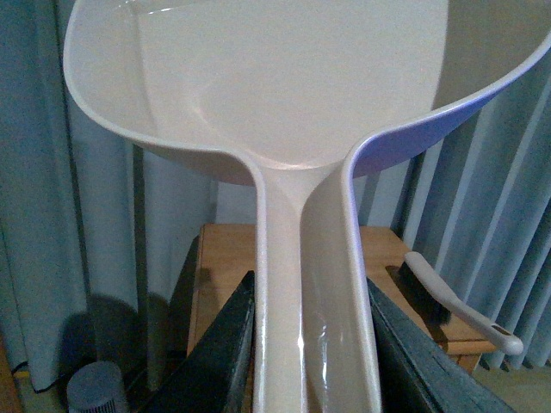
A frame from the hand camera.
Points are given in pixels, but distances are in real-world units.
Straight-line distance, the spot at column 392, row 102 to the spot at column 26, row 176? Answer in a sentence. In the real scene, the spot at column 392, row 102 and the spot at column 26, row 176 are separated by 75.9 cm, point to point.
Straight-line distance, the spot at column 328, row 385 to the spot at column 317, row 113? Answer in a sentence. In the real scene, the spot at column 328, row 385 and the spot at column 317, row 113 are separated by 13.0 cm, point to point.
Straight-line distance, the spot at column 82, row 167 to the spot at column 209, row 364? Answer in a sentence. In the real scene, the spot at column 82, row 167 and the spot at column 209, row 364 are separated by 73.6 cm, point to point.
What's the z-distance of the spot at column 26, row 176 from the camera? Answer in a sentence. The range from the camera to the spot at column 26, row 176 is 68.4 cm.
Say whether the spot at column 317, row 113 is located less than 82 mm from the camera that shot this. No
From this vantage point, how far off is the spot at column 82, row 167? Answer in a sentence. Measured from the camera, the spot at column 82, row 167 is 68.8 cm away.
